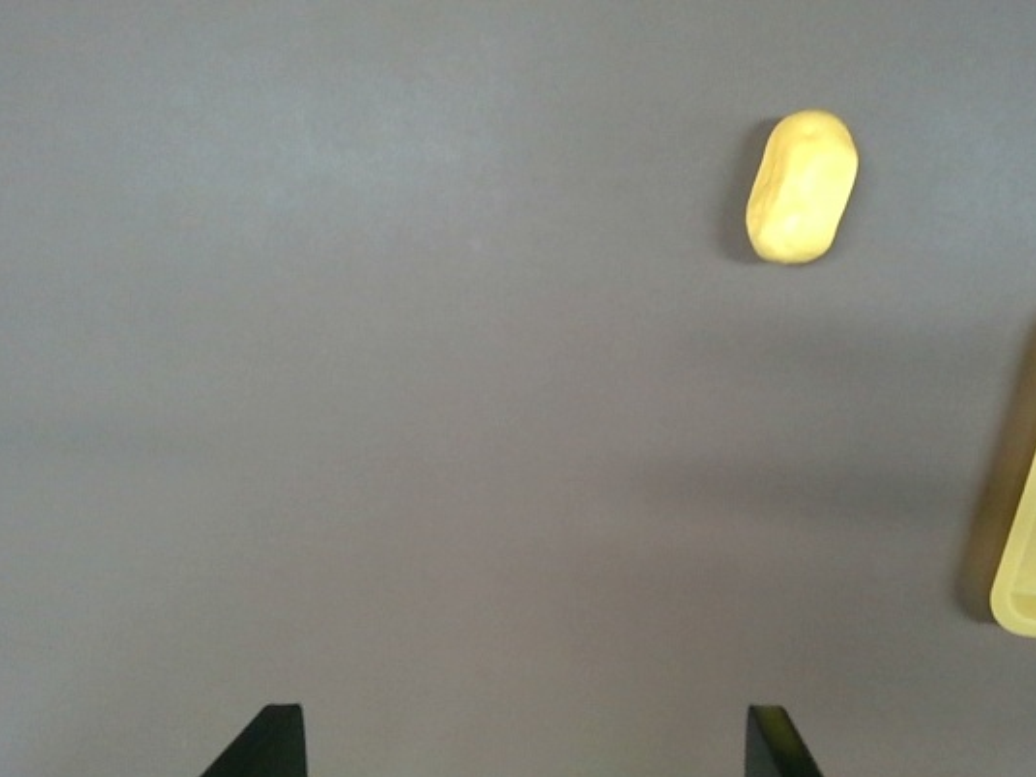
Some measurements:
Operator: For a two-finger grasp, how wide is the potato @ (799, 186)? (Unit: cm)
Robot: 6.2 cm
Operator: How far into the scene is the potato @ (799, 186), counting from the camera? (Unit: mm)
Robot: 458 mm
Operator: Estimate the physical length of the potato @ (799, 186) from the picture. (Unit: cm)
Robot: 9.2 cm
